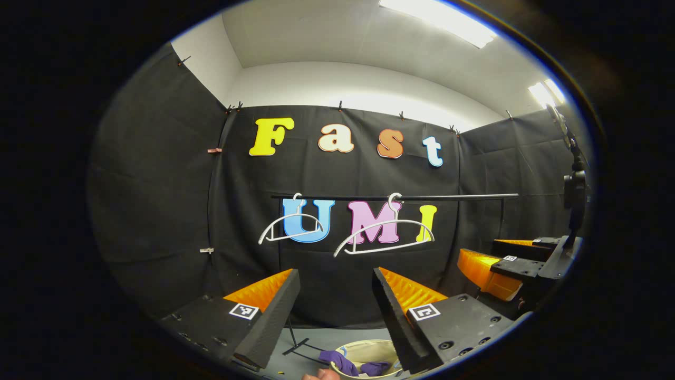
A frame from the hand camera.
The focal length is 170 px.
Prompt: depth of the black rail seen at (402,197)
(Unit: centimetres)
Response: 48.7 centimetres

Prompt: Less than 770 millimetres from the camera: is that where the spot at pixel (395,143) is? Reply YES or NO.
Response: NO

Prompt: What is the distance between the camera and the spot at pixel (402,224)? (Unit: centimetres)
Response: 103.4 centimetres

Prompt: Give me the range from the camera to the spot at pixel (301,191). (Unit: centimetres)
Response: 100.1 centimetres

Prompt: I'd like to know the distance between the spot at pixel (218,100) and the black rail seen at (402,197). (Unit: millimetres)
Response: 1306 millimetres

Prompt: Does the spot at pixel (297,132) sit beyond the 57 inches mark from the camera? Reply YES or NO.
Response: NO

